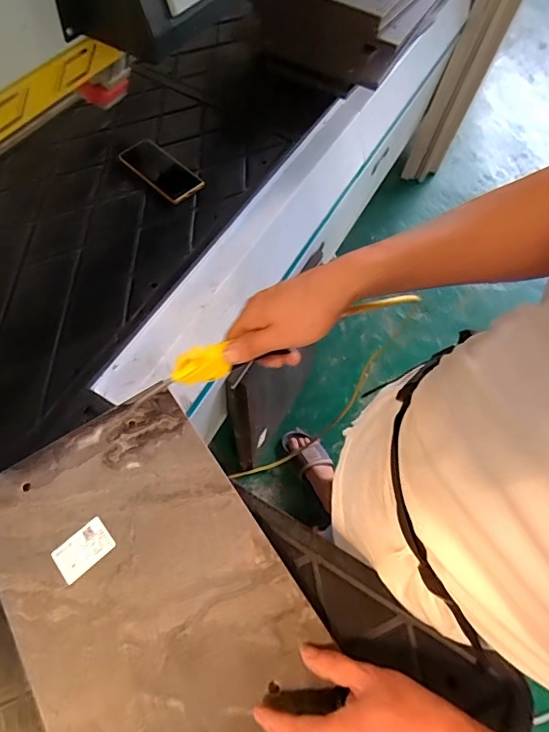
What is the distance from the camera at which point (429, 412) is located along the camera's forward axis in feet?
1.37

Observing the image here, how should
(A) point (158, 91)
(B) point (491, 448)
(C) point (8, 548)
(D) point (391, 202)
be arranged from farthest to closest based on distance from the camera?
(D) point (391, 202), (A) point (158, 91), (C) point (8, 548), (B) point (491, 448)

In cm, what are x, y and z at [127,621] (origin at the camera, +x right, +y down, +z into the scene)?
(-15.7, 26.0, 48.2)

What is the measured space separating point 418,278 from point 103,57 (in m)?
0.51

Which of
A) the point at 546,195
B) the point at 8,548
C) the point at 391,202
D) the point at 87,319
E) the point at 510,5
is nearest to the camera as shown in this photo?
the point at 546,195

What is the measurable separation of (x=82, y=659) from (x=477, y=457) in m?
0.42

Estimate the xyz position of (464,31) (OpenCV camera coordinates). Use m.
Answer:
(0.668, -1.204, 1.570)

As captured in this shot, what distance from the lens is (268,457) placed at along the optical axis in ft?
4.89

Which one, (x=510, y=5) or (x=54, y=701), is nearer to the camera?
(x=54, y=701)

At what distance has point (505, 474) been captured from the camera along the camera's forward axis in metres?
0.30

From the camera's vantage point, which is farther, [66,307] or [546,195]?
[66,307]

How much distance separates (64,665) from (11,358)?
373mm

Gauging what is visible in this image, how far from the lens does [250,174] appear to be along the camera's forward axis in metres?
0.84

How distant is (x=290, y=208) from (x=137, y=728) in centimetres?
80.7

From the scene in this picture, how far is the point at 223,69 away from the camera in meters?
0.95

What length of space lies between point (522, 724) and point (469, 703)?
1.89 inches

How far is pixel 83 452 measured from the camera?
55.1cm

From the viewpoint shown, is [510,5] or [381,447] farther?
[510,5]

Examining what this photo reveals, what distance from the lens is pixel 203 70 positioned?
3.071 ft

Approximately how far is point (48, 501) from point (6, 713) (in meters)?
0.20

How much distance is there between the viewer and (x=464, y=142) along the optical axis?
237.4cm

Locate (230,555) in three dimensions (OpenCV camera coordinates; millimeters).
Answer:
(-54, 206, 523)

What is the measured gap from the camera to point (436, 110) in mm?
1869
